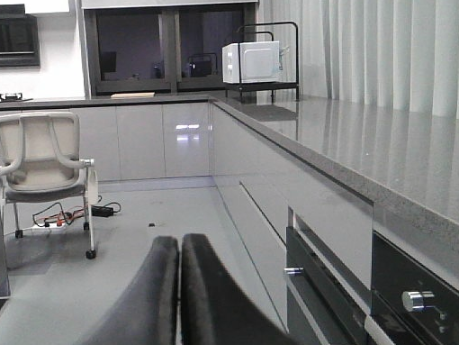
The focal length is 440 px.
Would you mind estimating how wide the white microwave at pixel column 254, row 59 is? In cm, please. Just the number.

23.1

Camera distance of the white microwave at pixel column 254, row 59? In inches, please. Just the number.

104.5

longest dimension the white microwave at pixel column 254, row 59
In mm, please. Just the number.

368

